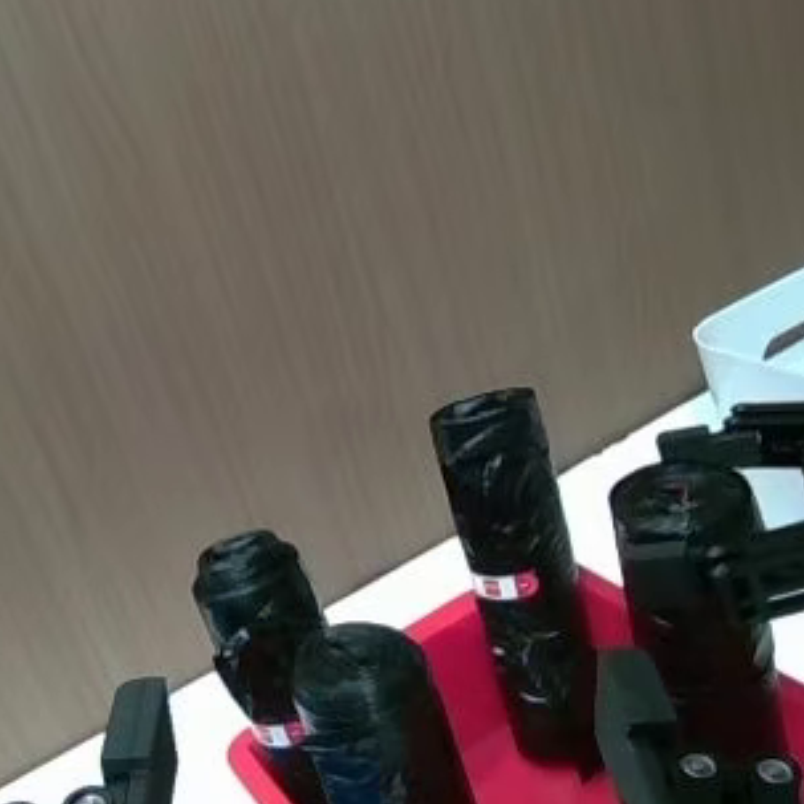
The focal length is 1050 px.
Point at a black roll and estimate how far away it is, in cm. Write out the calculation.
Location: (380, 741)
Edge pixels: (328, 802), (457, 755)
Span in the image = sqrt((457 - 328)**2 + (802 - 755)**2) = 137 px
Physical span ~ 4.0 cm
Distance from the camera = focal length * physical span / span in the image = 1050 * 4.0 / 137 = 30.7 cm
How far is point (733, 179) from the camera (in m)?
0.712
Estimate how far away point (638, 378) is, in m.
0.709
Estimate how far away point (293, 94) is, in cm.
56.2
